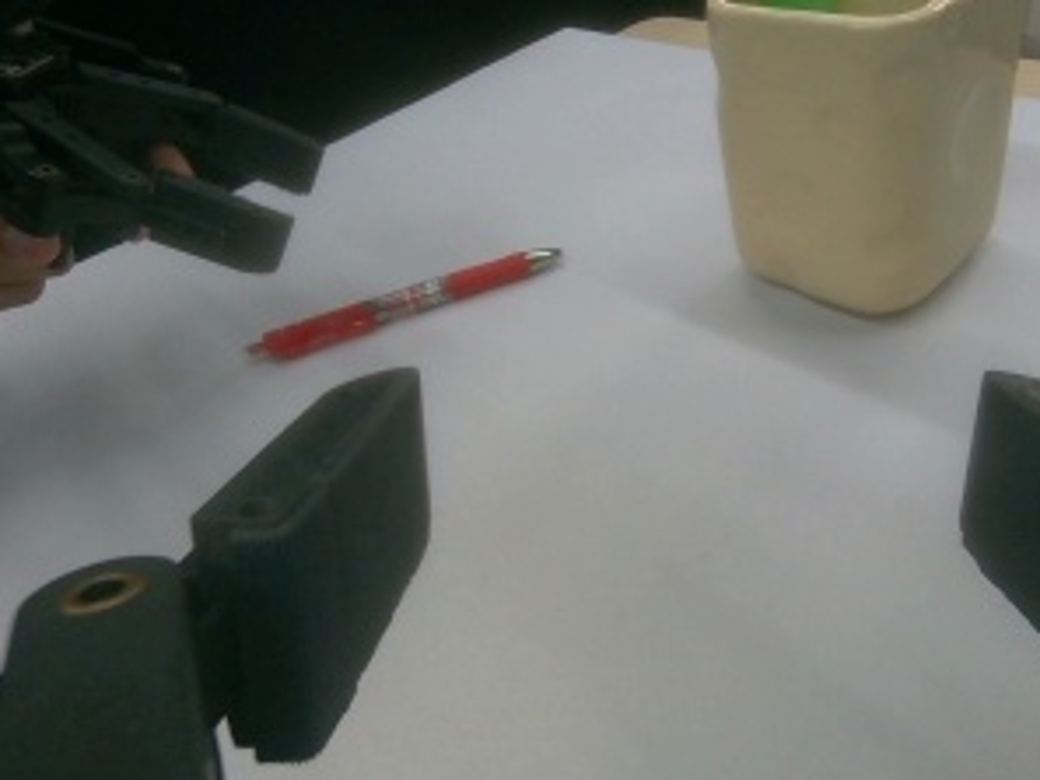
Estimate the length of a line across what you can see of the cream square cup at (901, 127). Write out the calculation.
True size ≈ 9.8 cm
Edges: (719, 127), (1006, 127)
Size in pixels = 1006 - 719 = 287 px
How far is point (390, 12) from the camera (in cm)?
95.0
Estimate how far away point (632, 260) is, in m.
0.35
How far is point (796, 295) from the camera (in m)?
0.30
